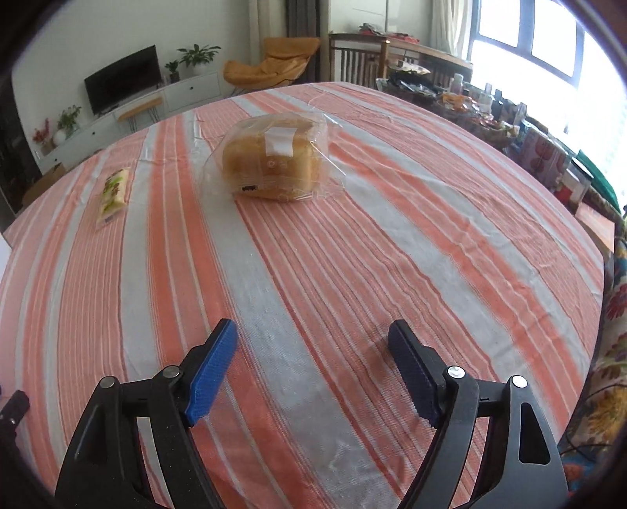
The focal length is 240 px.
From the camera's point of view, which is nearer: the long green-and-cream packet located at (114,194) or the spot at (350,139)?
The long green-and-cream packet located at (114,194).
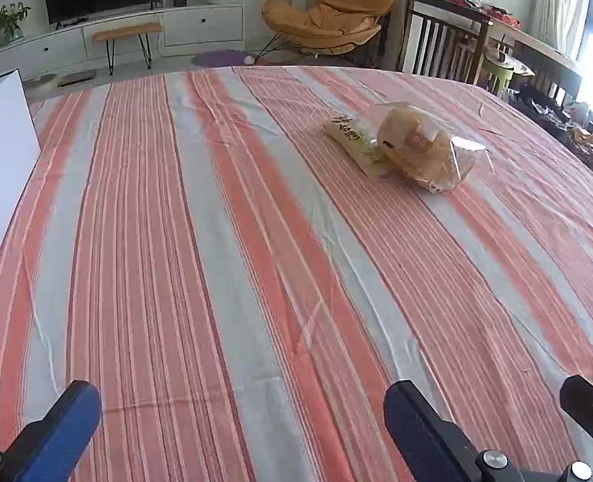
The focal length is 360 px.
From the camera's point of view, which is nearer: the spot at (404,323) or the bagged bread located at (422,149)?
The spot at (404,323).
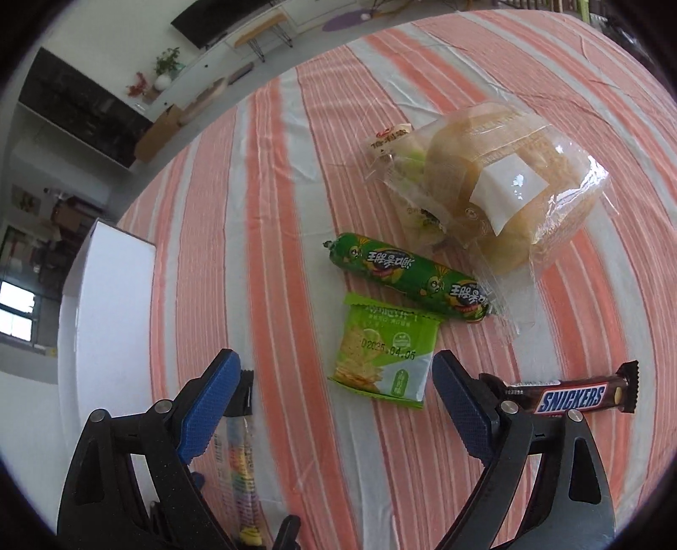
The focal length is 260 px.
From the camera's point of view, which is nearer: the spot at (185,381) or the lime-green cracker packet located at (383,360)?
The lime-green cracker packet located at (383,360).
